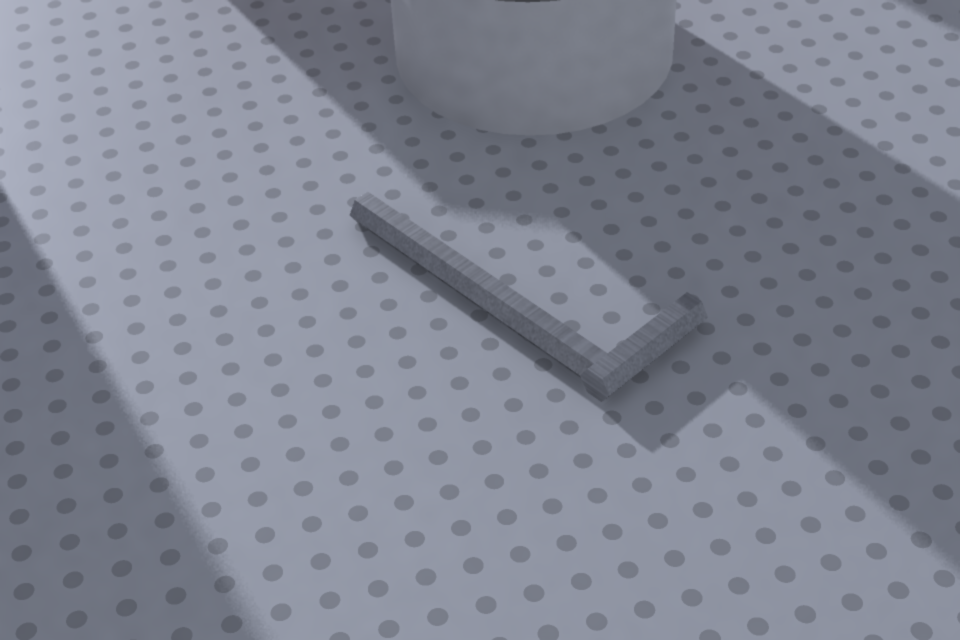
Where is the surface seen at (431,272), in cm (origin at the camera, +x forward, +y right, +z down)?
(34.5, -1.1, -1.1)

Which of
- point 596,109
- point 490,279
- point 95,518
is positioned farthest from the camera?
point 596,109

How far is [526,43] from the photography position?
0.366 meters

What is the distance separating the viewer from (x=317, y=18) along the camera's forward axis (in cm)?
42.7

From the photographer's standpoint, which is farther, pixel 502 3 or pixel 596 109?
pixel 596 109

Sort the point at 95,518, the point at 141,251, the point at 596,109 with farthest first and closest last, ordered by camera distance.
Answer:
the point at 596,109 → the point at 141,251 → the point at 95,518

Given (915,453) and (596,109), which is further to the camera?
(596,109)

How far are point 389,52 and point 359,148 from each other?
42mm

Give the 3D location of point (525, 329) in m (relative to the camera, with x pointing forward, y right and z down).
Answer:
(0.329, 0.010, 0.002)

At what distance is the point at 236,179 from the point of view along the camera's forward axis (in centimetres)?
37.7

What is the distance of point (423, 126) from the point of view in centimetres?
39.0

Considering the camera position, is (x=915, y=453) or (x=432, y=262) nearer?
(x=915, y=453)

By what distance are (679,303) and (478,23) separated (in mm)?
89

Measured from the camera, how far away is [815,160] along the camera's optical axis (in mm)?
374

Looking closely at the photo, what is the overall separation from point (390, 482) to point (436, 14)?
0.414 feet

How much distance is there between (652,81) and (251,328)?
0.128m

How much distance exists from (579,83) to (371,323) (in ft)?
0.282

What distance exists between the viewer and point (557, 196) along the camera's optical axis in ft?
1.208

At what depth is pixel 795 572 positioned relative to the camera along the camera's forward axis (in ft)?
0.943

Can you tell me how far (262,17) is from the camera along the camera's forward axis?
1.406 feet

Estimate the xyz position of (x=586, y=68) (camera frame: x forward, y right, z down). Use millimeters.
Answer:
(373, 26, -63)

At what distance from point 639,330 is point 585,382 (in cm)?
1.7

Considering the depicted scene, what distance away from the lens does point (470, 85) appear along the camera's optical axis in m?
0.379
